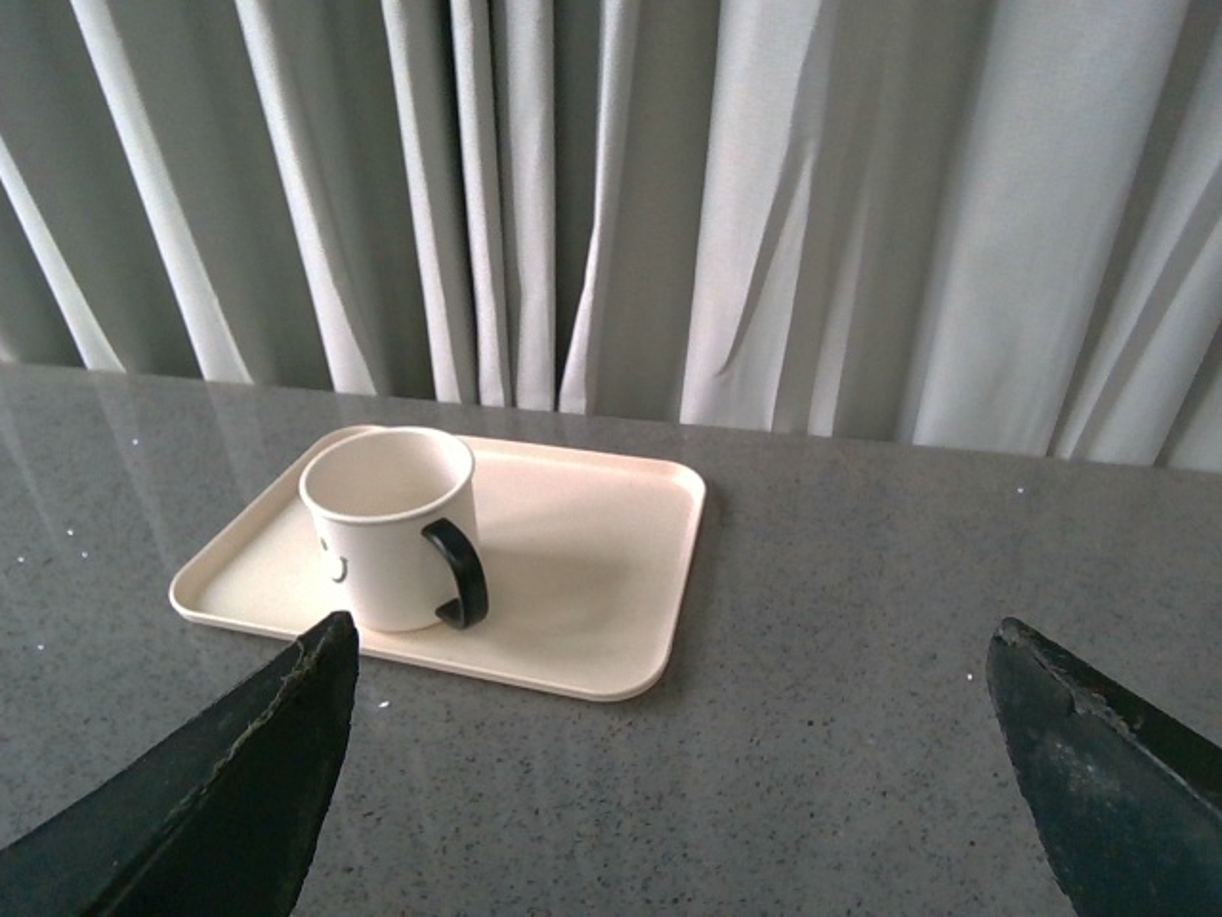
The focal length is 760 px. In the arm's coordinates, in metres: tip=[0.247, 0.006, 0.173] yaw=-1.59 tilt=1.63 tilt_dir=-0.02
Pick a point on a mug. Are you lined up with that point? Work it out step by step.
Mug: pixel (386, 530)
Spot straight below the gripper: below the image
Error right in the image ≈ -0.124 m
Error up in the image ≈ 0.249 m
Image right, in the arm's axes = (cos(yaw), sin(yaw)) = (cos(-1.59), sin(-1.59)) = (-0.019, -1.000)
Image up, in the arm's axes = (-sin(yaw), cos(yaw)) = (1.000, -0.019)
Move = error right * image right + error up * image up = -0.124 * (-0.019, -1.000) + 0.249 * (1.000, -0.019) = (0.251, 0.119) m
Target = tip + move = (0.247, 0.006) + (0.251, 0.119) = (0.498, 0.125) m
Length of the move = sqrt(0.251^2 + 0.119^2) = 0.278 m
Lined up (within 0.02 m)? 0.278 >= 0.02, so no
